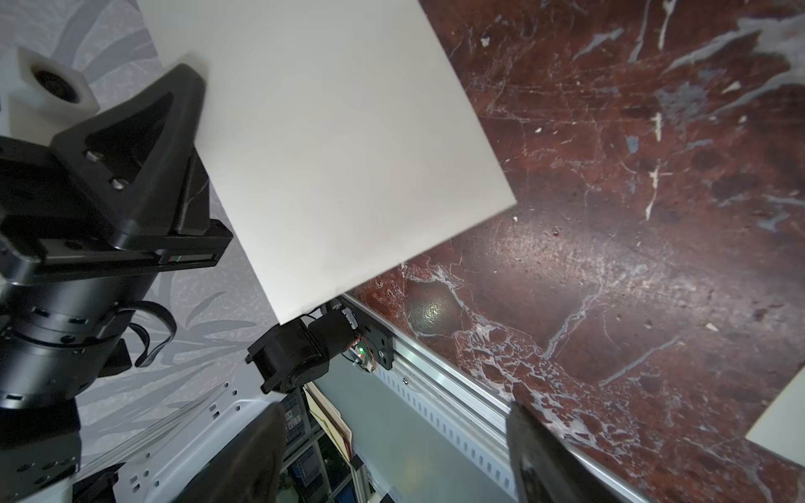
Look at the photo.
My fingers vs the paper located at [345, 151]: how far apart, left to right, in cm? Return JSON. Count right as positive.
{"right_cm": -2.5}
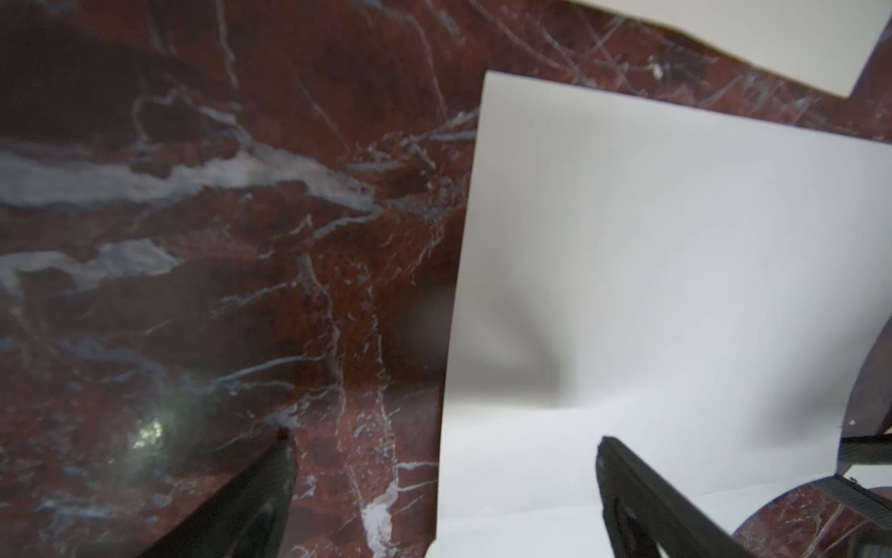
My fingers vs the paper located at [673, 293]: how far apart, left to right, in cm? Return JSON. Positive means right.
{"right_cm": 7.6}
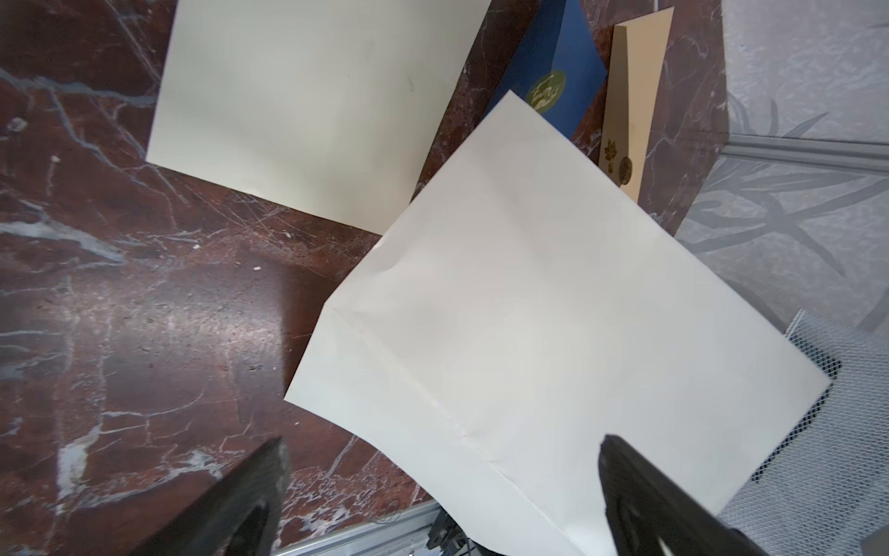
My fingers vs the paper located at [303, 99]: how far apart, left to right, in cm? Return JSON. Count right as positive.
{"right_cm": -7.5}
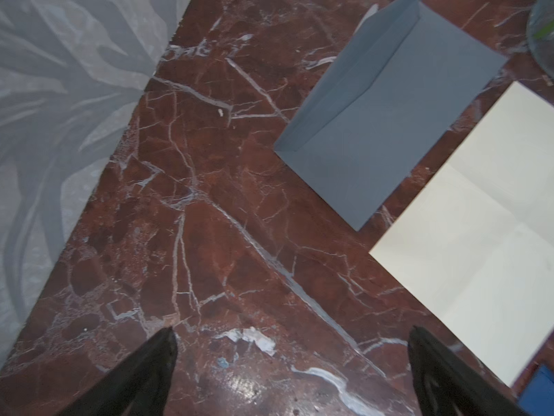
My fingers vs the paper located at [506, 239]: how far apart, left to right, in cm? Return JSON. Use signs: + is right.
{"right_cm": 18.4}
